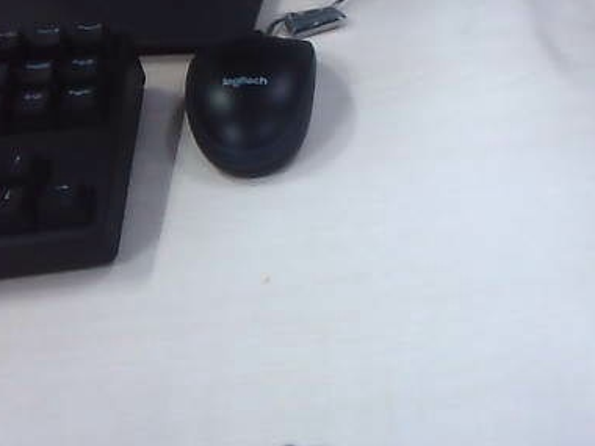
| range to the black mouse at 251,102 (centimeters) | 32 |
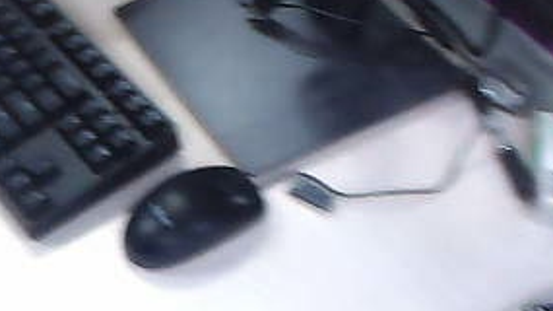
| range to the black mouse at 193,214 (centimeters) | 63 |
